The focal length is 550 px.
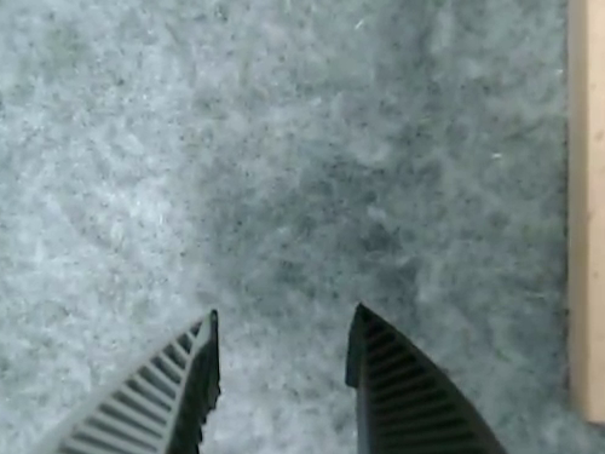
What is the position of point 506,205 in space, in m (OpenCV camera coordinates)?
(0.048, -0.005, 0.133)

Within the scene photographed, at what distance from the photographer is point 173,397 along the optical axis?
0.313 feet

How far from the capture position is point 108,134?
0.441 ft

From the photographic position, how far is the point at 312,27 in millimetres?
132

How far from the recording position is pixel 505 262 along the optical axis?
134 millimetres

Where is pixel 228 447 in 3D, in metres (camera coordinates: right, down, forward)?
(-0.019, 0.057, 0.139)

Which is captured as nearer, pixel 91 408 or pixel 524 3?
pixel 91 408

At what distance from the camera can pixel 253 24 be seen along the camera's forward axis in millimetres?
132

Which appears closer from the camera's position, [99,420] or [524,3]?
[99,420]

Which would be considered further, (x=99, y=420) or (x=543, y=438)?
(x=543, y=438)

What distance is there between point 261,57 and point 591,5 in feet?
0.23

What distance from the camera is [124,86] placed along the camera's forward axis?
0.13 m

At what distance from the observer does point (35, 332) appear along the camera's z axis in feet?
0.45

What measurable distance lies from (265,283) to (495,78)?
0.239ft

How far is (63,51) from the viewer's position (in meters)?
0.13

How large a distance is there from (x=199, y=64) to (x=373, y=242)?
0.197 ft

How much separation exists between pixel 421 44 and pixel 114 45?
0.241 feet
